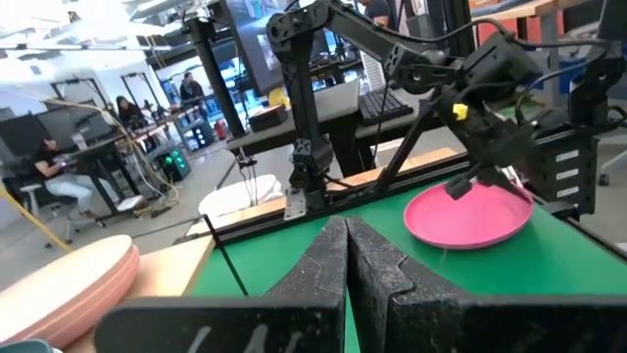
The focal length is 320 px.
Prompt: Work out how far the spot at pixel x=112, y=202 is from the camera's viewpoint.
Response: Roughly 139.7 inches from the viewpoint.

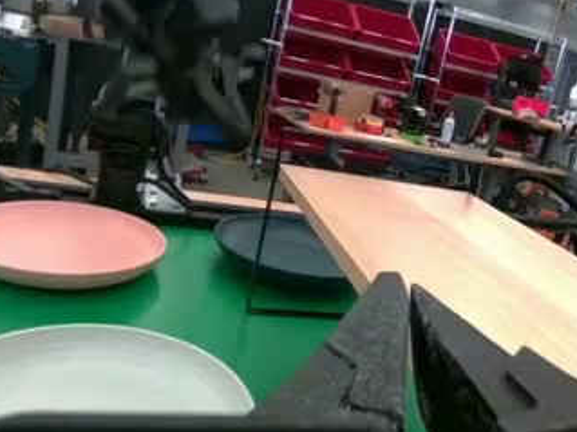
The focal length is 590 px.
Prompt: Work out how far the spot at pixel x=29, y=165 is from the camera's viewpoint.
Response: Roughly 109.3 inches from the viewpoint.

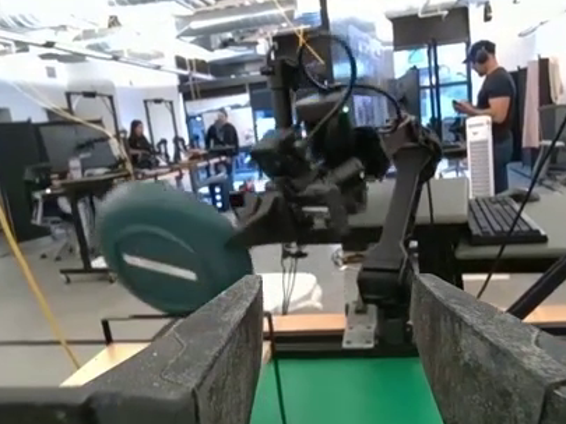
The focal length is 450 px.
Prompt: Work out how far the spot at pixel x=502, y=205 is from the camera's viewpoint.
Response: Roughly 46.2 inches from the viewpoint.

